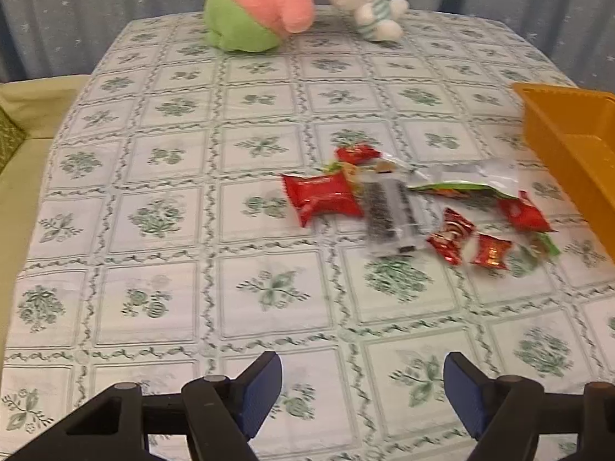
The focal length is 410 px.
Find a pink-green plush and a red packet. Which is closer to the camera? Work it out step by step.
Pink-green plush: pixel (259, 1), depth ≈ 45.5 cm
Red packet: pixel (323, 193), depth ≈ 34.2 cm
Compare the depths: 34.2 < 45.5
Closer to the camera: red packet
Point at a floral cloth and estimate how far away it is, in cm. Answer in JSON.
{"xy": [173, 262], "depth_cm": 31.3}
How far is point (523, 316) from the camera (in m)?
0.324
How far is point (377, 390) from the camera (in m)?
0.274
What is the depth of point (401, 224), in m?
0.340
